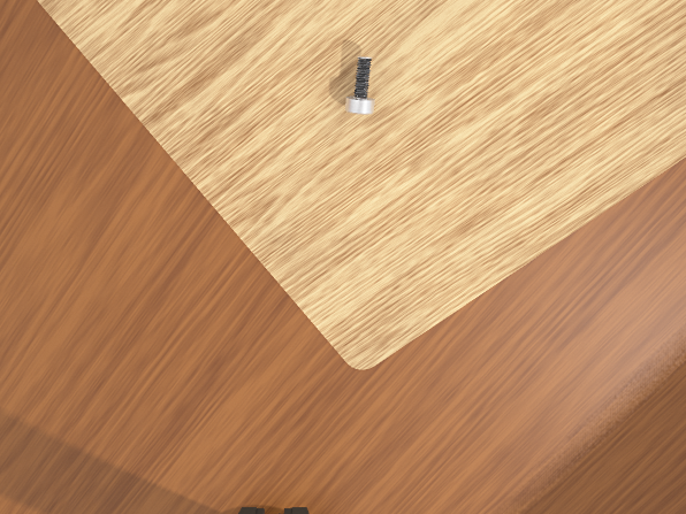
- Need the closer of the spot at (341,416) and the bolt at (361,89) to the camera.
= bolt at (361,89)
- is the spot at (414,27) closer than 30 cm to the camera
Yes or no?
= no
- From the viewpoint of this shot, is the spot at (195,185) under 20 cm away? Yes or no?
= no
